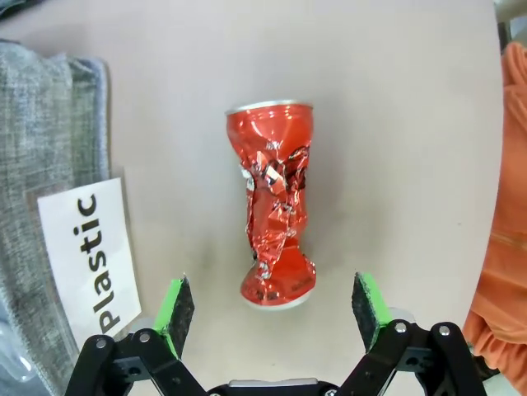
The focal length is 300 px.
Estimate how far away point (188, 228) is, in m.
0.207
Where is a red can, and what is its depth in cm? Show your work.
Location: (276, 220)
Opposite edges: (269, 102), (273, 306)
Apparent size = sqrt((273 - 269)^2 + (306 - 102)^2) = 204 px
Real size: about 11.3 cm
Distance from the camera = focal length * real size / apparent size = 300 * 11.3 / 204 = 16.6 cm
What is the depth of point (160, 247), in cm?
21.0
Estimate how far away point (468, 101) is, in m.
0.195
